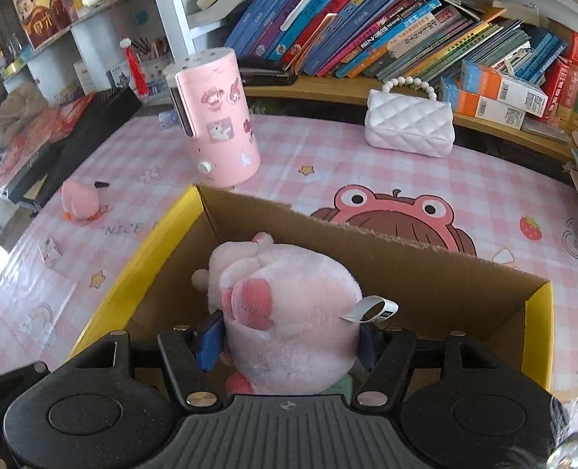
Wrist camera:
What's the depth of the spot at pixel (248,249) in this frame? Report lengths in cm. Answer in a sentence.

Relative to the camera, the spot at pixel (248,249) sits at a depth of 14 cm.

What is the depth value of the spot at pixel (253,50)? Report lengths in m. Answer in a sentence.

From the viewpoint of this photo, the spot at pixel (253,50) is 0.47 m away.

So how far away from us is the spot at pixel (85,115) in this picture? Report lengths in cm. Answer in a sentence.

From the lens, the spot at pixel (85,115) is about 53 cm away.

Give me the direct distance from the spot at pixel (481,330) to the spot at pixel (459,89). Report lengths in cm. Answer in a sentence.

Between the spot at pixel (481,330) and the spot at pixel (459,89), the distance is 36 cm.

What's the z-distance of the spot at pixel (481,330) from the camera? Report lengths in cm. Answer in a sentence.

The spot at pixel (481,330) is at a depth of 17 cm.

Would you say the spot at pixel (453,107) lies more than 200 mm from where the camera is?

yes

